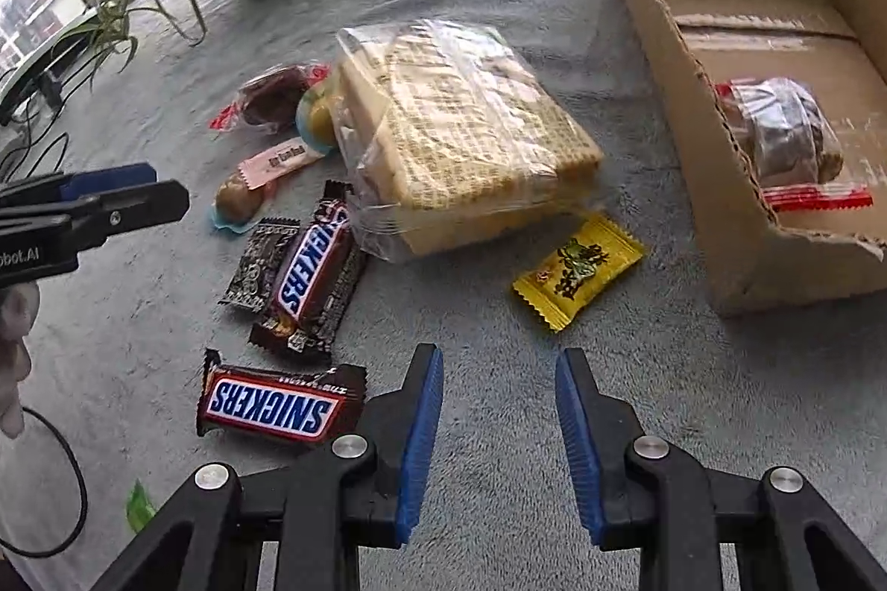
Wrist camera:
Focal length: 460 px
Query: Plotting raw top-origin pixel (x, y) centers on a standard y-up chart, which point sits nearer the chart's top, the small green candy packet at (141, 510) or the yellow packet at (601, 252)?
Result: The small green candy packet.
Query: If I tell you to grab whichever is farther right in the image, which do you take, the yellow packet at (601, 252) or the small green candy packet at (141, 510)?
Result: The yellow packet.
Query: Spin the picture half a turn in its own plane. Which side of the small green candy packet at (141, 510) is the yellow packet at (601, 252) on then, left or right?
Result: Left.
